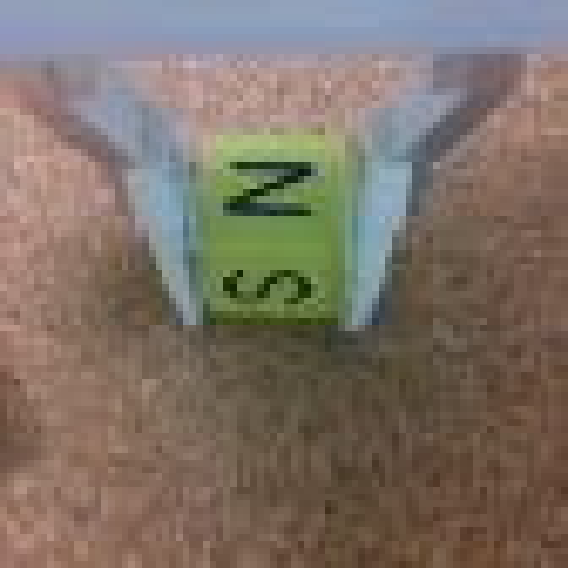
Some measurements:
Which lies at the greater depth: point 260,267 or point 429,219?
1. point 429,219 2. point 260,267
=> 1
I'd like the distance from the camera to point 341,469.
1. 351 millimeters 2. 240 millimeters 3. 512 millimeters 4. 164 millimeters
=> 4
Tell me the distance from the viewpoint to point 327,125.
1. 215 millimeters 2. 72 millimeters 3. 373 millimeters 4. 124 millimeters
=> 1
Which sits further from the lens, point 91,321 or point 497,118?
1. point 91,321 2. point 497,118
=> 2
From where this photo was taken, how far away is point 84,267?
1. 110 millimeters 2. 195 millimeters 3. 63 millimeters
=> 2
